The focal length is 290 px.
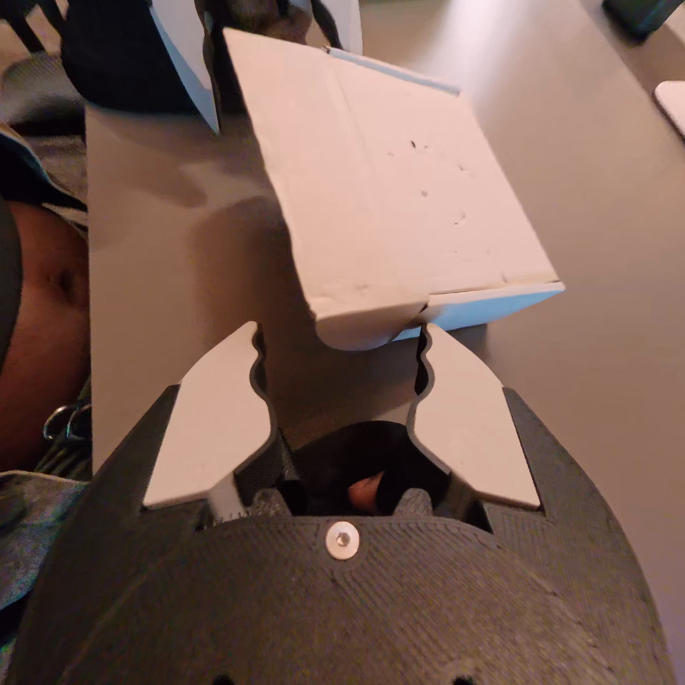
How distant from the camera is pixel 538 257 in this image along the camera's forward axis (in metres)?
0.161

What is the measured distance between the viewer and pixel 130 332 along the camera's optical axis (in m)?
0.171

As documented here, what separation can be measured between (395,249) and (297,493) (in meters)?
0.124

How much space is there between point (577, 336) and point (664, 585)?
15.5 cm

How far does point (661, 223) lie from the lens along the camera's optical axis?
267mm

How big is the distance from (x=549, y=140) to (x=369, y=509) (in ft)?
1.199

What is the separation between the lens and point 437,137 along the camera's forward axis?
165 mm

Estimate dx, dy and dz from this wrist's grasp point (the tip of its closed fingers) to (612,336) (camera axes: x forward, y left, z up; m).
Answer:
(0.075, -0.206, -0.004)

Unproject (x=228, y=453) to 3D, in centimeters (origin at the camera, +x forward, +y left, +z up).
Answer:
(6.8, 2.7, -2.6)

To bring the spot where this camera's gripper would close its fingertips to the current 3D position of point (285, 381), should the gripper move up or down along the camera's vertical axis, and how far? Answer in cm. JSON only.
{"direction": "down", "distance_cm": 3.2}

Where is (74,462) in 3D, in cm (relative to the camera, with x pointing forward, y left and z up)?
(21.1, 19.7, -8.8)

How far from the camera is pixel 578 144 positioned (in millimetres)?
285

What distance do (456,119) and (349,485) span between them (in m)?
0.223

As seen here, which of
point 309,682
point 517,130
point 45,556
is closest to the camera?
point 309,682

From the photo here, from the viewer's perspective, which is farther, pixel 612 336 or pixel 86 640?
pixel 612 336

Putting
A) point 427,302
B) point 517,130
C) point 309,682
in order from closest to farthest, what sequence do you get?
point 309,682 < point 427,302 < point 517,130

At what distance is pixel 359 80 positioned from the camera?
0.156 metres

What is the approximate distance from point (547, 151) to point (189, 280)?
34.0 cm

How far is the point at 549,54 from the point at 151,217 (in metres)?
0.457

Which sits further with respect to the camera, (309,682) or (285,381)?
(285,381)

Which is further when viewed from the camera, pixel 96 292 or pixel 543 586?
pixel 96 292

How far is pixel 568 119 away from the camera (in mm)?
295

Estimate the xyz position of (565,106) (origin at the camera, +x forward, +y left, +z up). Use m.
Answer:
(0.301, -0.234, 0.248)

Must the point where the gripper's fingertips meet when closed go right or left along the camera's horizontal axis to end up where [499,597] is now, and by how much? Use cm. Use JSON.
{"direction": "right", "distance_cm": 2.4}

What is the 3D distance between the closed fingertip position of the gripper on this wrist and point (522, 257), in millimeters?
106

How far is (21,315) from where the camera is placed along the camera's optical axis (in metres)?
0.182

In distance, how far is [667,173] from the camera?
0.291 metres
